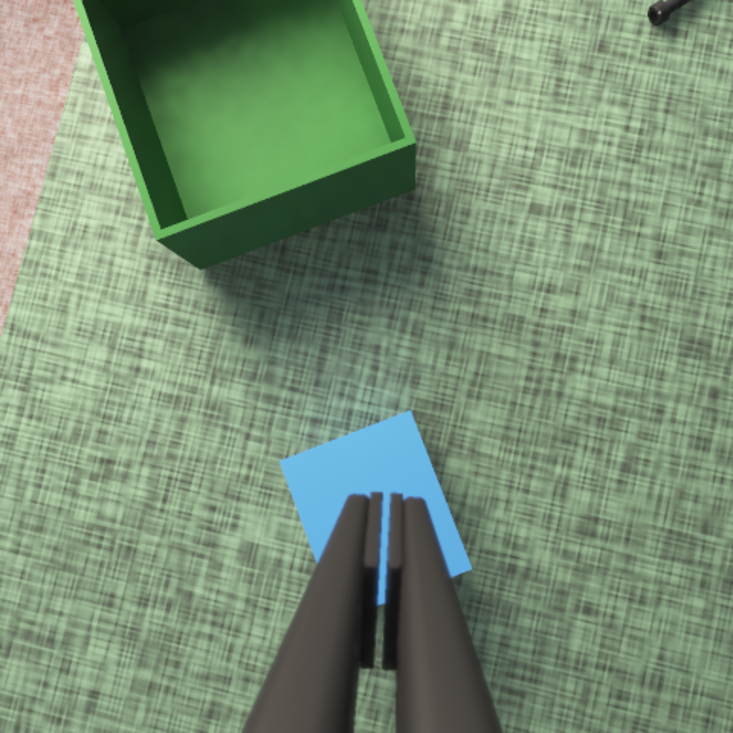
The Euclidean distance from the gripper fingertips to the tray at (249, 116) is 198 mm.
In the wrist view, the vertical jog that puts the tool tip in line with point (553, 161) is 46 mm up.
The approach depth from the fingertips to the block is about 87 mm.
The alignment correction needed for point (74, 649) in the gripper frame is 118 mm to the left and 123 mm down.
